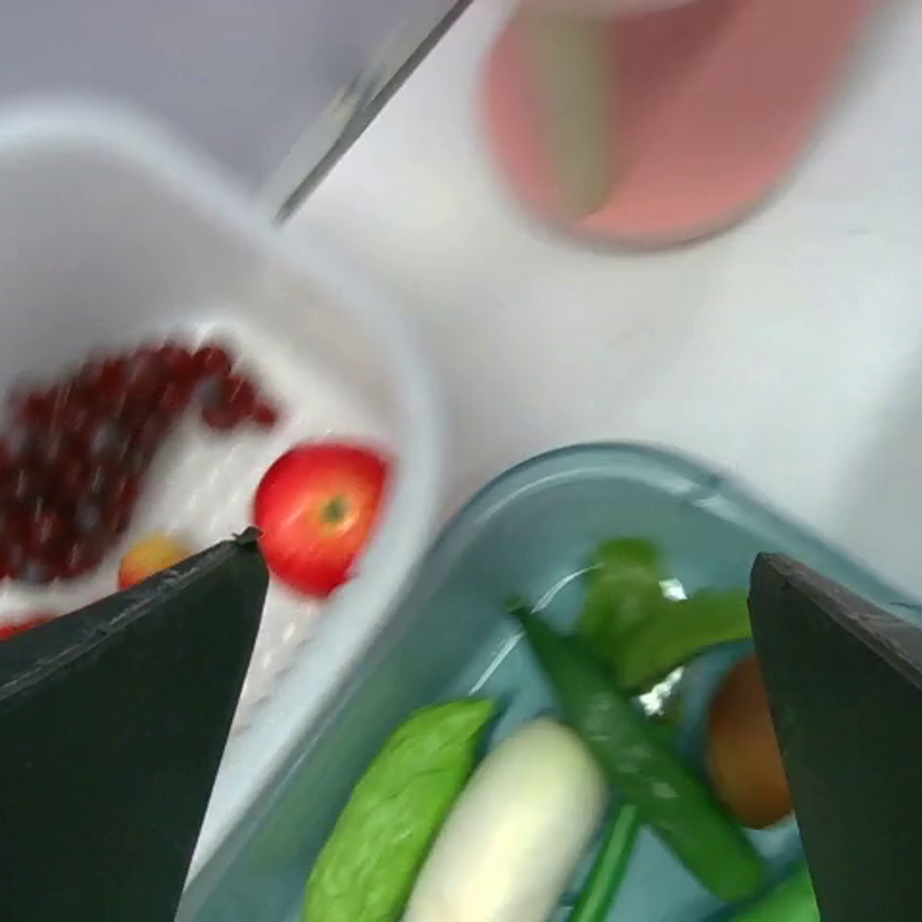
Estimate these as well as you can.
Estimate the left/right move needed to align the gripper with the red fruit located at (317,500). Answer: The left/right displacement of the red fruit located at (317,500) relative to the tool tip is 9.0 centimetres to the left.
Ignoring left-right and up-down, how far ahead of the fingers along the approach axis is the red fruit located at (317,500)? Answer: Looking down the gripper's axis, the fingertips are behind the red fruit located at (317,500) by 13.9 centimetres.
